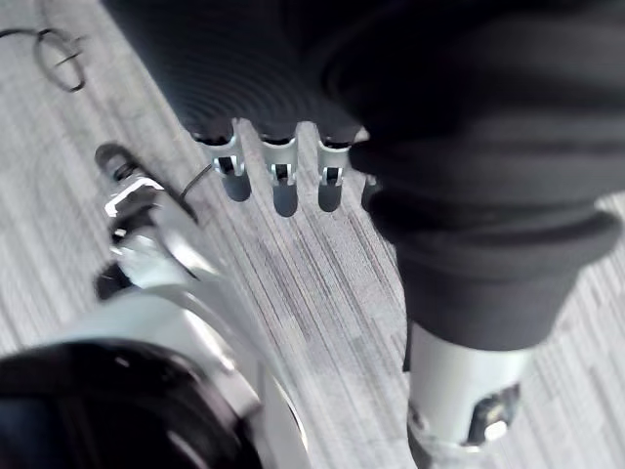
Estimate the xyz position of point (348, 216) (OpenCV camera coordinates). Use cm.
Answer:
(6.0, -5.9, 62.8)

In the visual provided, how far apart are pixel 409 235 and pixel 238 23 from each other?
5.9 centimetres

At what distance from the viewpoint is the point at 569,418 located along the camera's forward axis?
685mm

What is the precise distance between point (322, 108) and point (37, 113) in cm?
71.2

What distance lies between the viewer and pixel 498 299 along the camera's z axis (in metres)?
0.063

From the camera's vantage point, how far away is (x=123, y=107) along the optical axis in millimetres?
563

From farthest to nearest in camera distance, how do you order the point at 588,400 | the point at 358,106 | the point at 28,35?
1. the point at 588,400
2. the point at 28,35
3. the point at 358,106

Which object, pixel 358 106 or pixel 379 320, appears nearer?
pixel 358 106

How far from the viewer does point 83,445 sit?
0.137 meters

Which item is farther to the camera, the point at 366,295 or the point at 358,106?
the point at 366,295

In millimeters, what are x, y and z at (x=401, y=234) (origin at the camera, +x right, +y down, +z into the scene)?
(20, -2, 73)

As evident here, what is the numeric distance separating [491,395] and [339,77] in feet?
0.346

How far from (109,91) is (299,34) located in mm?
677

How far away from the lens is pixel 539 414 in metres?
0.673

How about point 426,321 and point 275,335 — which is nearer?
point 426,321

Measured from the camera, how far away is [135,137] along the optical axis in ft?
1.854

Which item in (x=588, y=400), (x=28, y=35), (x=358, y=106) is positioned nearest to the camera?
(x=358, y=106)

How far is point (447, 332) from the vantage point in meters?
0.076

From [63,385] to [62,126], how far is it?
596mm

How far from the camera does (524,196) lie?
53mm

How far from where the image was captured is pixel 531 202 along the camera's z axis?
53 millimetres

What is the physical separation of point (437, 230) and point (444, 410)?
7.9 centimetres

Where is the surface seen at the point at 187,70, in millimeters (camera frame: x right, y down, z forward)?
(-35, -46, 79)
